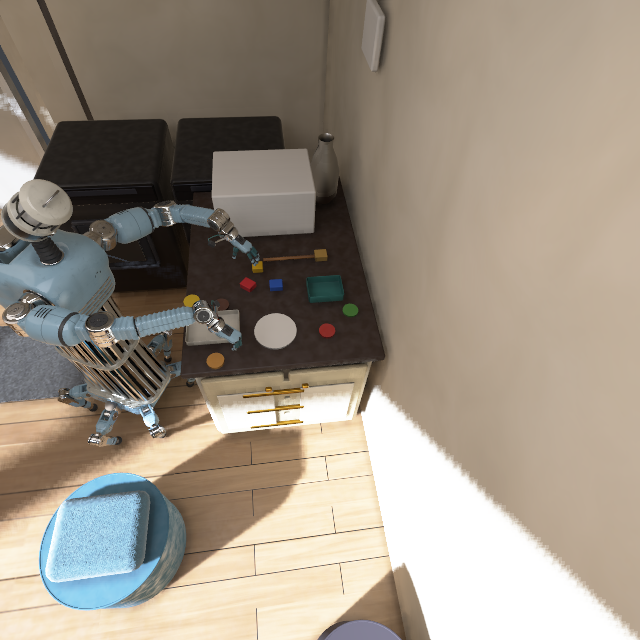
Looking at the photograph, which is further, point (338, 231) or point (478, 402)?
point (338, 231)

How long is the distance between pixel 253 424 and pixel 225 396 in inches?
14.60

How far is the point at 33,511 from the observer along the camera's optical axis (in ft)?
6.802

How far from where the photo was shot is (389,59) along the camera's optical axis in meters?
1.439

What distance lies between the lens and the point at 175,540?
1.833m

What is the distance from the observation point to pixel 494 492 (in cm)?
95.1

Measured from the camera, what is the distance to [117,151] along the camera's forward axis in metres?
2.355

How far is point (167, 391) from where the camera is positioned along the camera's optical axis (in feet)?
8.141

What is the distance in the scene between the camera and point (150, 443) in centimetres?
229.6

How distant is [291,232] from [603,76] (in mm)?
1631

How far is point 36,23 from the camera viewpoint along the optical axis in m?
2.313

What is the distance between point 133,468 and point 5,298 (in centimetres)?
114.4

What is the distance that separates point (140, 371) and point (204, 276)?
0.593 m

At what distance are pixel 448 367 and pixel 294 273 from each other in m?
1.010

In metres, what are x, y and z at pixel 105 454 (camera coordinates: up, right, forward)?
(-0.736, -1.174, 2.251)

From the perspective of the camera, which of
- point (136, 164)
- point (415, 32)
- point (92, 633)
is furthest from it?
point (136, 164)

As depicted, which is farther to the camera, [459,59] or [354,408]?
[354,408]

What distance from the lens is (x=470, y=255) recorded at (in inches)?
38.34

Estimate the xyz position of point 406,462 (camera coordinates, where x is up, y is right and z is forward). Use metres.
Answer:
(-0.562, 0.341, 1.622)

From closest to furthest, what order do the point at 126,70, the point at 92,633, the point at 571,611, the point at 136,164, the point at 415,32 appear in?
the point at 571,611
the point at 415,32
the point at 92,633
the point at 136,164
the point at 126,70

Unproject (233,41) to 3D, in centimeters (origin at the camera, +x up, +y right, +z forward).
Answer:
(170.0, -52.8, 251.0)

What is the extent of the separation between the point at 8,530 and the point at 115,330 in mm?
1481
